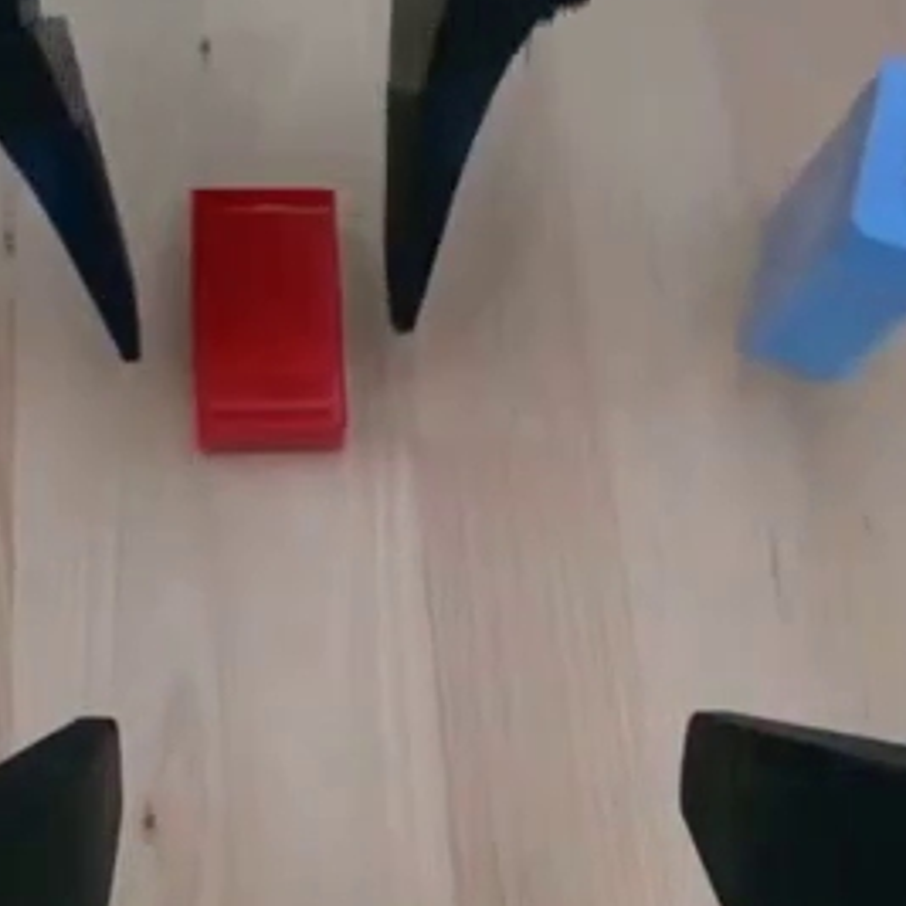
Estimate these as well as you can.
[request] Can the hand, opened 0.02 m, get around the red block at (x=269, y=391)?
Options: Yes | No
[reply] No
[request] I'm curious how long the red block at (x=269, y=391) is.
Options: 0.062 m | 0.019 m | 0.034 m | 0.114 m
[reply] 0.062 m
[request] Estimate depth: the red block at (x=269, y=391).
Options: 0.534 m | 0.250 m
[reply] 0.250 m
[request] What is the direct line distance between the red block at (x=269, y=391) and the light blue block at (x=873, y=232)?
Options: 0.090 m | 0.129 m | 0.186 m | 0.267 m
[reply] 0.129 m
